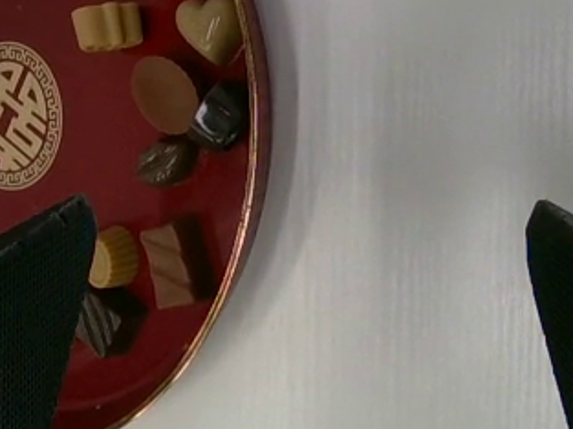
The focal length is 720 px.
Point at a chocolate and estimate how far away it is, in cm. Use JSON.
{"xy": [165, 165], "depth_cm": 28.6}
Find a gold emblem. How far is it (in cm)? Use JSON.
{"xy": [8, 103], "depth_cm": 33.8}
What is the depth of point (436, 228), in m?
0.25
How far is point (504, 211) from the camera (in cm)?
24.3
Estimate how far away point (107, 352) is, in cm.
29.9
